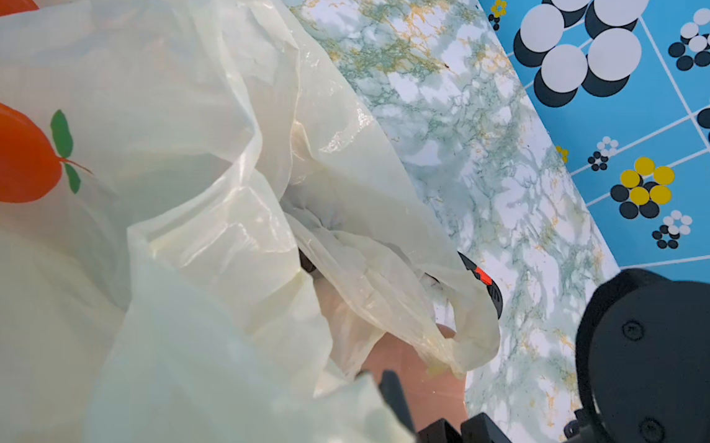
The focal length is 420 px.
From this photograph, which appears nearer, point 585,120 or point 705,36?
point 705,36

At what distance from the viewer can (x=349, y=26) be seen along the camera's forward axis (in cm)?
47.2

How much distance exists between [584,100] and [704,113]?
0.165m

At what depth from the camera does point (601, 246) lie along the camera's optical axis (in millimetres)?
647

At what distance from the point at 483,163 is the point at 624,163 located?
29.4 centimetres

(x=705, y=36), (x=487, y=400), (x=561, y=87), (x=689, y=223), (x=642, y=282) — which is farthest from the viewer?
(x=561, y=87)

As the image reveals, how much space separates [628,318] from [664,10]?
0.633 meters

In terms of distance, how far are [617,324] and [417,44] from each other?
46.9 cm

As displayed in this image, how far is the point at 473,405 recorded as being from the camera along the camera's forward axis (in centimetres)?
40.4

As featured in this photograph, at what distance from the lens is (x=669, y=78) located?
57.9 centimetres

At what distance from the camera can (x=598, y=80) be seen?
2.128 ft

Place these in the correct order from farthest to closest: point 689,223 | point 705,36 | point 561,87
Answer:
1. point 561,87
2. point 689,223
3. point 705,36

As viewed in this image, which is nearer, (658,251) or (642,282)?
(642,282)

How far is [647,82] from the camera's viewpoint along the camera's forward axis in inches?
23.68

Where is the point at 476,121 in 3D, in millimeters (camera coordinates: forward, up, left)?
(563, 133, -171)

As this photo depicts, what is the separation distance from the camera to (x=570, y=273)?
0.571 metres

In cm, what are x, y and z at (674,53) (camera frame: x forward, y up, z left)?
(56.7, 23.1, -47.1)

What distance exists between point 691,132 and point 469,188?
0.372 m

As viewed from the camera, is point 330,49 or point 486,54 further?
point 486,54

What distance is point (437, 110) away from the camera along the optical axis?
1.706ft

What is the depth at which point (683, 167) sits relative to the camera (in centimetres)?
60.4

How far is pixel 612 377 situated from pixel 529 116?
59.1 centimetres

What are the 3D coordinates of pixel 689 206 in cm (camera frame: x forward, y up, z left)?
(61.5, 2.3, -50.8)
